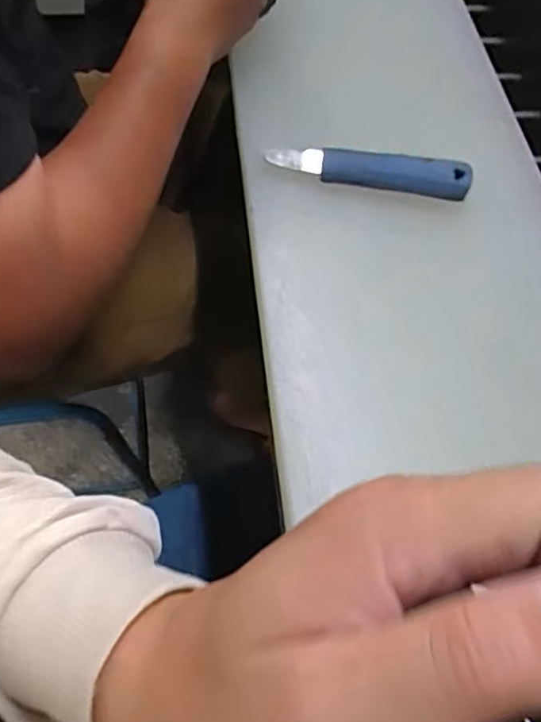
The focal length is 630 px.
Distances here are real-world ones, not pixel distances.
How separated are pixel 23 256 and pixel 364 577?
0.253 m

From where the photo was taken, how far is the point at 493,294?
0.441m

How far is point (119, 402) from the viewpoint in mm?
1162

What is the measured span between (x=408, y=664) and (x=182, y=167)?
0.761 metres

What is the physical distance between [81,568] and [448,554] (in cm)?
13.4

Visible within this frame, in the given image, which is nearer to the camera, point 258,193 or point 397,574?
point 397,574

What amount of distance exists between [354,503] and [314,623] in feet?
0.097

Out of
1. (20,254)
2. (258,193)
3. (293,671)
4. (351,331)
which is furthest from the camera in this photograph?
(258,193)

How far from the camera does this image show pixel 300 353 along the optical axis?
0.412 m

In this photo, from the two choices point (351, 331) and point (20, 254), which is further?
point (351, 331)

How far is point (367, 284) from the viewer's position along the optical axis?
1.454ft

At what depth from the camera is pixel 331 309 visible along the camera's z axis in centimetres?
43.0

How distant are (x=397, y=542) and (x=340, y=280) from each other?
31.1 centimetres

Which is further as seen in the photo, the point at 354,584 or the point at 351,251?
the point at 351,251

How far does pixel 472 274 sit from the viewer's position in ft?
1.460

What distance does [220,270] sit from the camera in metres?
0.770

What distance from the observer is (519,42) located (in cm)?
70.6

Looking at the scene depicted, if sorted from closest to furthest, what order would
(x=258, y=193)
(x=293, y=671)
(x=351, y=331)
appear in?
1. (x=293, y=671)
2. (x=351, y=331)
3. (x=258, y=193)

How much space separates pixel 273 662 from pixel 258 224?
14.07 inches

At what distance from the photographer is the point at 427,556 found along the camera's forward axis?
0.144 metres

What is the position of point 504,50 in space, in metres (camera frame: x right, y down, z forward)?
(0.263, -0.350, 0.702)

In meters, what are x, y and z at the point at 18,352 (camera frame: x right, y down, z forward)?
(-0.151, -0.005, 0.381)

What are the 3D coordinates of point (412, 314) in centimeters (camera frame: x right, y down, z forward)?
(9.9, -3.2, 44.1)
